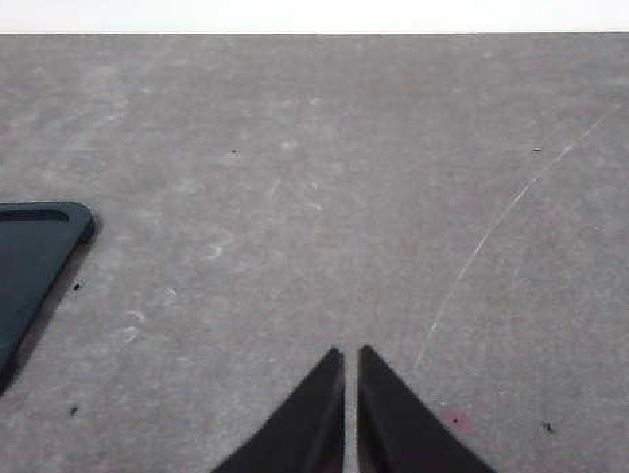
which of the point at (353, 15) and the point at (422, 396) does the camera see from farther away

The point at (353, 15)

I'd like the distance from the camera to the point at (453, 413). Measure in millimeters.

About 249 millimetres

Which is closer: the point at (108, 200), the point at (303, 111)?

The point at (108, 200)

